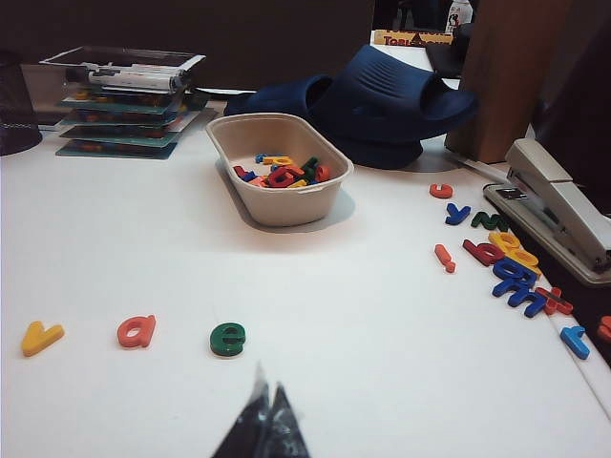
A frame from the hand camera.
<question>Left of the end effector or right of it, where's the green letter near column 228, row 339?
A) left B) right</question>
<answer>A)</answer>
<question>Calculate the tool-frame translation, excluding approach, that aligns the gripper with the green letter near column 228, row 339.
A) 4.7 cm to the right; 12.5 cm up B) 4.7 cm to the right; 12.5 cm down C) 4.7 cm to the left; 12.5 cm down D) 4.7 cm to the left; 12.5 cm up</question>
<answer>C)</answer>
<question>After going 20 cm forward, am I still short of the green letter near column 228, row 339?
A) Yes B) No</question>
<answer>B)</answer>
